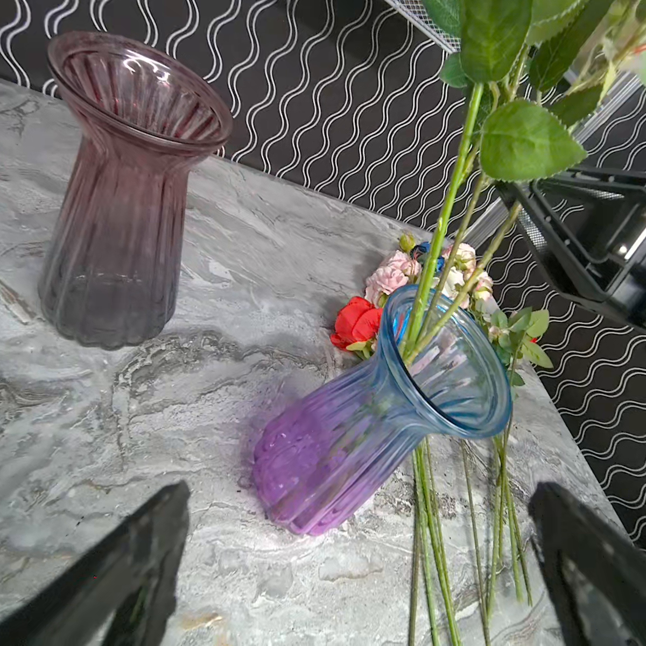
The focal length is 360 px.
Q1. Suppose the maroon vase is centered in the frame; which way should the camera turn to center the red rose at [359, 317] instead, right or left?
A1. right

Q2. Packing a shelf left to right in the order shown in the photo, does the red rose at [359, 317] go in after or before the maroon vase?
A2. after

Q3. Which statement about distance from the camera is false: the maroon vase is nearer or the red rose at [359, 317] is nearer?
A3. the red rose is nearer

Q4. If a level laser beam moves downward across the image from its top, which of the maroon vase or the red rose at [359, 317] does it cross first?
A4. the maroon vase

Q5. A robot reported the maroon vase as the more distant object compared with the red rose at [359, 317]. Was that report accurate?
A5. no

